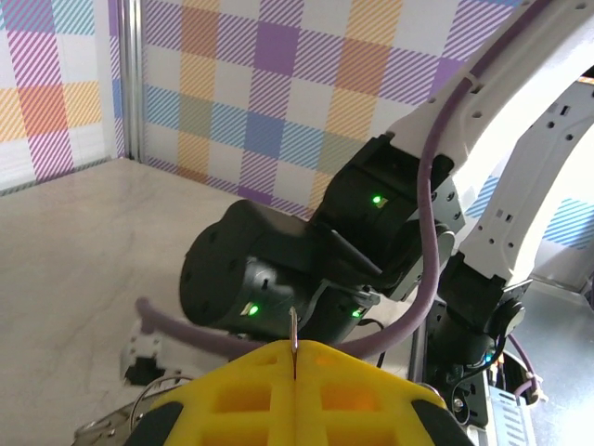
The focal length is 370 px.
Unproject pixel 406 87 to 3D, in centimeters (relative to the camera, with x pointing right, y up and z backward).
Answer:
(21.0, 25.0, -66.6)

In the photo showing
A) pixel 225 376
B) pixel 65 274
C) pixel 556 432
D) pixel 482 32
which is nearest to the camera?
pixel 225 376

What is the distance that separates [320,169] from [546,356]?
1.667ft

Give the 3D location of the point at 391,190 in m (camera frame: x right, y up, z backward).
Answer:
(0.058, 0.020, -0.214)

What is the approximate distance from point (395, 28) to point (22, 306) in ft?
2.290

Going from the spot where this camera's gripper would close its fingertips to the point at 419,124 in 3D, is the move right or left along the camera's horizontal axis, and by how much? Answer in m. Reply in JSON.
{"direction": "right", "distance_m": 0.083}

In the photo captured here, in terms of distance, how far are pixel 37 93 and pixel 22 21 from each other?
4.52 inches

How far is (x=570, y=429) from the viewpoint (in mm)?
410

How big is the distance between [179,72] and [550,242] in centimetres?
83.7

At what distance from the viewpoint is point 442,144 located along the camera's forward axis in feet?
0.720

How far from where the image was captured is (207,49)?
2.534 ft

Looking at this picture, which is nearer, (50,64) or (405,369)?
(405,369)

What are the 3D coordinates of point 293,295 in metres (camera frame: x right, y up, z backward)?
(0.001, -0.037, -0.191)

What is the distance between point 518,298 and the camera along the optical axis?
398mm

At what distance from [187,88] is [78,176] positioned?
0.990ft

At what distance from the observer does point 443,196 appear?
8.32 inches

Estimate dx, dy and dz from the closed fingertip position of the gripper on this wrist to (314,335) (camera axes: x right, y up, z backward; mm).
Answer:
(12, -31, -123)

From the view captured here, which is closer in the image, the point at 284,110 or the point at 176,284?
the point at 176,284

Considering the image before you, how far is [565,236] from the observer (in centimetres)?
65.9

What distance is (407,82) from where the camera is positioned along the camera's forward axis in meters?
0.662

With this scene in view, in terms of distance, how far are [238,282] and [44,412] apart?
0.292m

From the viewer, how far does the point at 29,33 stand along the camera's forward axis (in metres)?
0.619

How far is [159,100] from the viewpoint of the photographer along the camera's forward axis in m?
0.862

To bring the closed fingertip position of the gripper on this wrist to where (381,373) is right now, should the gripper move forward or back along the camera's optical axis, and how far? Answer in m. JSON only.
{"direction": "back", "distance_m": 0.019}

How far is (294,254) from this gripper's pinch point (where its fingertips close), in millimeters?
95

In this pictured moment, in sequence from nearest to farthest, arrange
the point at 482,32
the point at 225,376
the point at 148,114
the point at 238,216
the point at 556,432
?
1. the point at 225,376
2. the point at 238,216
3. the point at 556,432
4. the point at 482,32
5. the point at 148,114

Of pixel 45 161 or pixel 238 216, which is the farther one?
pixel 45 161
